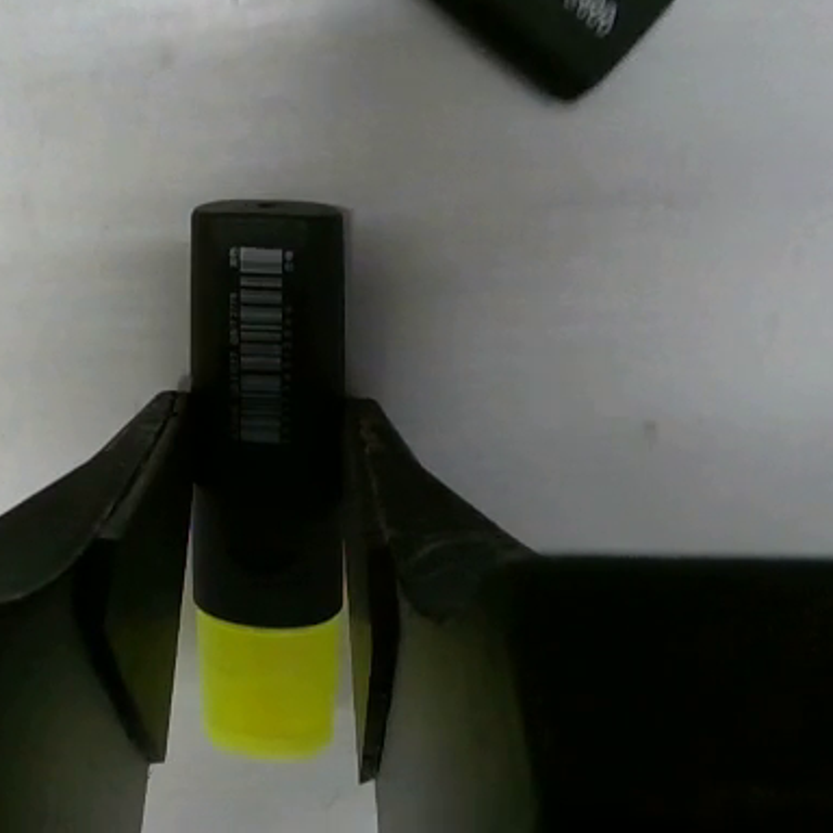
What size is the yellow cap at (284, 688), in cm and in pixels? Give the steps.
True size ≈ 2.3 cm
Endpoints: (203, 684), (335, 691)
Apparent size = √((335 - 203)² + (691 - 684)²) = 132 px
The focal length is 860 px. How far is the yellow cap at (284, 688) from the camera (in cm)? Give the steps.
Distance from the camera = focal length · true size / apparent size = 860 · 2.3 / 132 = 15.0 cm
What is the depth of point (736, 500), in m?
0.150
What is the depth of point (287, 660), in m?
0.141
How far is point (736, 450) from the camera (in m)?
0.146
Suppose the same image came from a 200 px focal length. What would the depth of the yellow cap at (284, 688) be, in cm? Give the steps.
Distance from the camera = focal length · true size / apparent size = 200 · 2.3 / 132 = 3.5 cm
